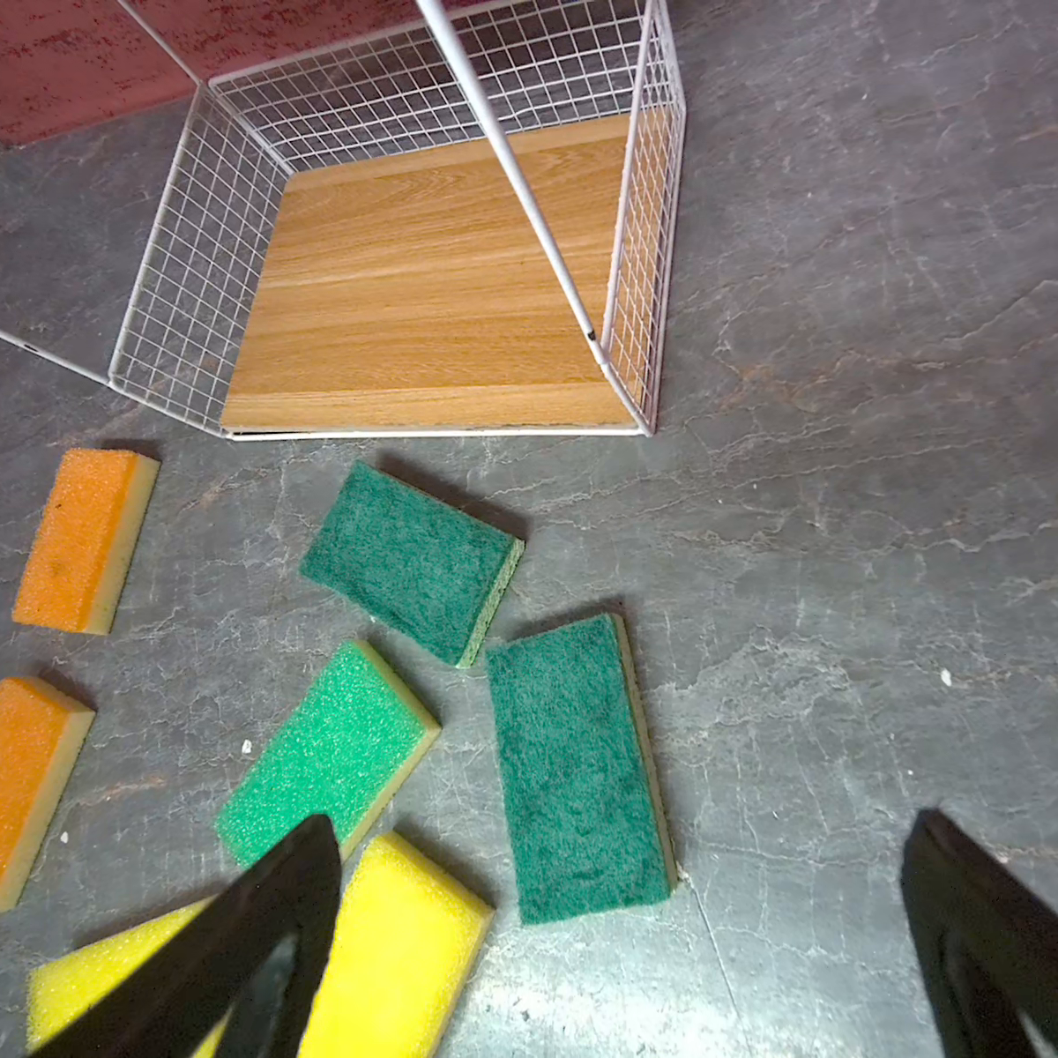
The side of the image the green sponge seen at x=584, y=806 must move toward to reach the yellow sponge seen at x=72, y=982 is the left.
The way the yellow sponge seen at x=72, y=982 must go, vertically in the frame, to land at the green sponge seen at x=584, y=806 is up.
